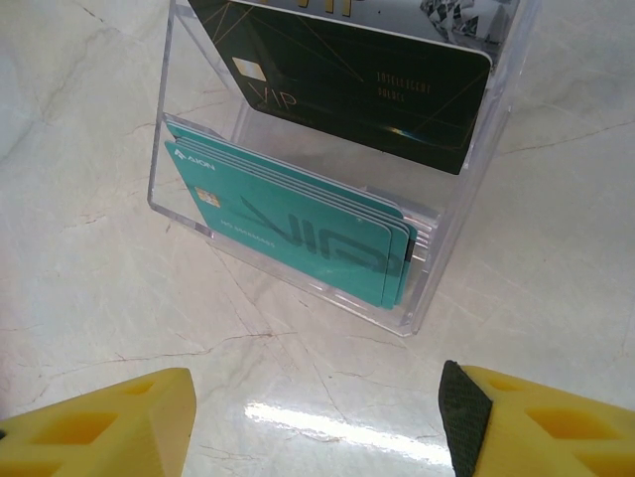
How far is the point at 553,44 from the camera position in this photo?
0.431 feet

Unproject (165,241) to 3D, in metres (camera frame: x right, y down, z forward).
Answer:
(-0.076, 0.001, 0.201)

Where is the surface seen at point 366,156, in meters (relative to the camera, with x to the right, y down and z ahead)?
(0.022, -0.034, 0.158)

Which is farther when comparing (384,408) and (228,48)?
(384,408)

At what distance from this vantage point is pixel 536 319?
0.452 feet

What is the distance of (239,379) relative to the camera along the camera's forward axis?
18.8 centimetres

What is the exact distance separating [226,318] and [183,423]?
0.339 ft

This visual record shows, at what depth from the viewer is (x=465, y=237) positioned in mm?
145

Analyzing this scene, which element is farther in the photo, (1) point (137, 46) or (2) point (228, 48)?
(1) point (137, 46)

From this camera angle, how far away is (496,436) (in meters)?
0.07

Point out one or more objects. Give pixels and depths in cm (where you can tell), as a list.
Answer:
- clear stand [198,89]
- cards [297,235]: 13.8 cm
- black card [366,79]: 10.5 cm

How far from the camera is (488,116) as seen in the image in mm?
140

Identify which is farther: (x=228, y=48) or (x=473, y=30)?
(x=228, y=48)

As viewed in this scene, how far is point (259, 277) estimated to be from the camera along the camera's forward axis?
7.10 inches

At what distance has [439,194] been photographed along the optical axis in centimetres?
14.8

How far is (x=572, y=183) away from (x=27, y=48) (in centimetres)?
29.6

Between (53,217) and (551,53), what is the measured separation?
0.26m

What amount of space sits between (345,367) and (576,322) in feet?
0.29
